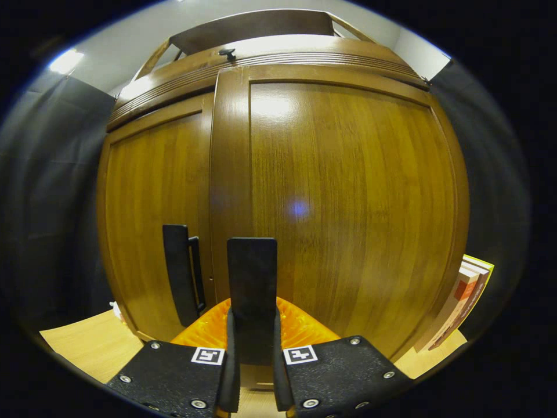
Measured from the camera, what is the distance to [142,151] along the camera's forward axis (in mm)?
212

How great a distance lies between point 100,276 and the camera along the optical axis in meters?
0.42

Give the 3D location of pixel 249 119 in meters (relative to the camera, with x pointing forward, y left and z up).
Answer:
(0.164, 0.026, 0.101)

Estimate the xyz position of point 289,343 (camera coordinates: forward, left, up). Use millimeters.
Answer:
(71, -9, -76)

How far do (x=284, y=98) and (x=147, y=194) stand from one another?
0.22 metres

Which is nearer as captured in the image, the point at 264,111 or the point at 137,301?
the point at 264,111

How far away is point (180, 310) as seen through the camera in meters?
0.16

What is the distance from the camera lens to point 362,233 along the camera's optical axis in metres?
0.17

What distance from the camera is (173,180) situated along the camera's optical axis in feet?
0.67

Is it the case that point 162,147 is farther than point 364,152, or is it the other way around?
point 162,147

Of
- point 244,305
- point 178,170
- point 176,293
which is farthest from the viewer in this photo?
point 178,170

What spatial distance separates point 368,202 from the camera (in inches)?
6.59

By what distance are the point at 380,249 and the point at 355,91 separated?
197 mm

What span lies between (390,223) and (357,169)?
2.74 inches

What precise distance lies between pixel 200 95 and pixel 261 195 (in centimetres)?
19.4

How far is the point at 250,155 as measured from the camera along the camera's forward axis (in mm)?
167

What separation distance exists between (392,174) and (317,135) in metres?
0.09

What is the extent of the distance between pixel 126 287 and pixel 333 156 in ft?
1.31

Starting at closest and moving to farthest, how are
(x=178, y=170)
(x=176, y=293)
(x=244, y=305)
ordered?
(x=244, y=305), (x=176, y=293), (x=178, y=170)

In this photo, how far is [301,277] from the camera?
0.18 metres

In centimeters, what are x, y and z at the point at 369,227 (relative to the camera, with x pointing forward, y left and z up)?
(16.8, -9.0, -2.0)

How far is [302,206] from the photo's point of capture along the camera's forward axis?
17.0 centimetres

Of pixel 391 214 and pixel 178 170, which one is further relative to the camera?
pixel 178 170
